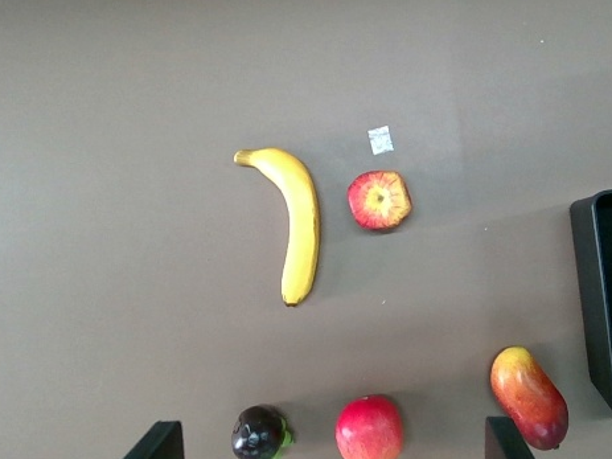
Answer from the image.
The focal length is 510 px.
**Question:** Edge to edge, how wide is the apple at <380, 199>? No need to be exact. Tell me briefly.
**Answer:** 64mm, roughly.

